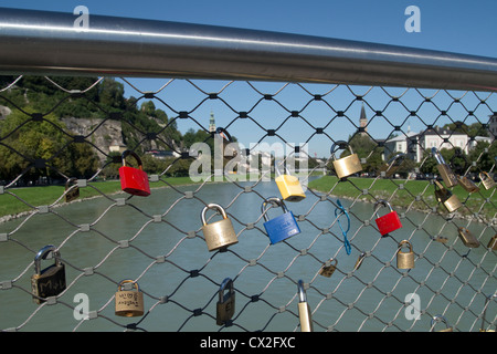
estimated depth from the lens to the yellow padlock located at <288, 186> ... 88.8 centimeters
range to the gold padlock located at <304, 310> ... 75.9 centimeters
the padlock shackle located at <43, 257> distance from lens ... 78.8 centimeters
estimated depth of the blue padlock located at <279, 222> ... 87.4 centimeters
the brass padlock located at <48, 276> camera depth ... 78.9 centimeters
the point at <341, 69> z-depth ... 76.4 centimeters
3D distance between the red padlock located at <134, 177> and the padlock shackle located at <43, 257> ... 14.8 centimeters
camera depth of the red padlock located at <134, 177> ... 78.3 centimeters
